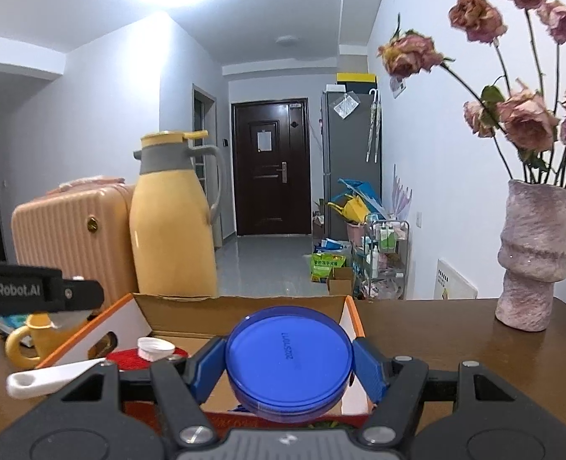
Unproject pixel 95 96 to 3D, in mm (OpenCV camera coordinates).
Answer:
(-1900, -1430, 2566)

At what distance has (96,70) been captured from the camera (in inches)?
99.18

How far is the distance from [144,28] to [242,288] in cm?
281.4

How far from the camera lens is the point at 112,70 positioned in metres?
2.50

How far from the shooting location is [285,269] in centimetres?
333.6

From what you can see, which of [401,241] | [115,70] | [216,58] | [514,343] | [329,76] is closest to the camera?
[514,343]

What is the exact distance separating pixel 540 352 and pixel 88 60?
3.90 metres

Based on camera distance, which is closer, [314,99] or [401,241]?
[401,241]

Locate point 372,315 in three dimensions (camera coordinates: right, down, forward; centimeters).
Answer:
(15.1, 14.1, 49.3)

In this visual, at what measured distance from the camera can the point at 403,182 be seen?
2.08 metres

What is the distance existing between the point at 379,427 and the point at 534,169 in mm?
510

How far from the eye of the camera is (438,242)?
1.42m

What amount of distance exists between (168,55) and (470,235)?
3008 mm

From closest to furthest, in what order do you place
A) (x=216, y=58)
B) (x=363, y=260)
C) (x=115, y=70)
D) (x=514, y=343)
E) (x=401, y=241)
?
1. (x=514, y=343)
2. (x=401, y=241)
3. (x=363, y=260)
4. (x=115, y=70)
5. (x=216, y=58)

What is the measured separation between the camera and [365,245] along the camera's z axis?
7.433 ft

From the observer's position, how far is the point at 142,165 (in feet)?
1.51

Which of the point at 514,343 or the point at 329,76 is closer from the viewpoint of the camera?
the point at 514,343

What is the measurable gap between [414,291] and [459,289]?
706 mm

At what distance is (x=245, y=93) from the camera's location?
4.52m

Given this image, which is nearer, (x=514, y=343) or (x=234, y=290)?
(x=514, y=343)

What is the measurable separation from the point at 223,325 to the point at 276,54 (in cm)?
438.2

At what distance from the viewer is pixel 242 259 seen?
374.9cm

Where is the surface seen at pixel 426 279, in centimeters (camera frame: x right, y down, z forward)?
(79.4, 25.7, 158.5)
